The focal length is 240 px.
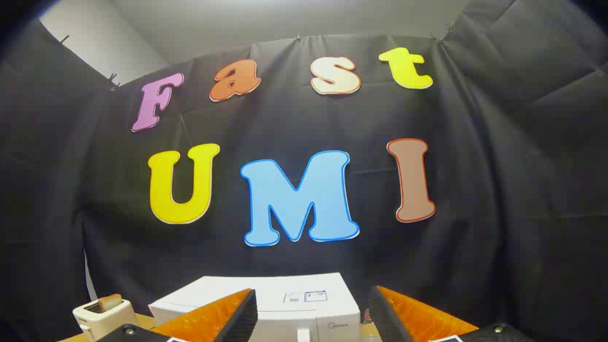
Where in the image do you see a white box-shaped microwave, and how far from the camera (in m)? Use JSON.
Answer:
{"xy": [298, 334], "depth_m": 0.295}

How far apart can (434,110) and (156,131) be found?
1.14 m

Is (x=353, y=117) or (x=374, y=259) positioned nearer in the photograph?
(x=374, y=259)

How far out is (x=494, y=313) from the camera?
479 mm

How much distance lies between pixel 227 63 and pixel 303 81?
413mm

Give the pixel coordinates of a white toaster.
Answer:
(102, 317)

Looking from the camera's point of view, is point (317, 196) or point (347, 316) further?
point (317, 196)

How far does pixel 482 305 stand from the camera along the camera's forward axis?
51.8 centimetres

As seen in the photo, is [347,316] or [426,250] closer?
[347,316]

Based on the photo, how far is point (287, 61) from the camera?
0.96 meters

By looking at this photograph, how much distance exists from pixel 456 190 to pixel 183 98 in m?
1.18

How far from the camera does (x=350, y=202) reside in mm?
708

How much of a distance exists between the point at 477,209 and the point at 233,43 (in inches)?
89.38

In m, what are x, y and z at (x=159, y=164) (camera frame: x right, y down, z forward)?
(-0.575, -0.048, 0.831)

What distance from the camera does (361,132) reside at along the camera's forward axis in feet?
2.60

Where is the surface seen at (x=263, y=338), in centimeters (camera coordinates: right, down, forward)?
(-7.4, 31.6, 30.0)

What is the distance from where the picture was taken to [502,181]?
60.5cm

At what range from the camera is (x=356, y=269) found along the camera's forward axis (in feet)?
2.12

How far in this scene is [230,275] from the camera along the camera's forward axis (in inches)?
26.53
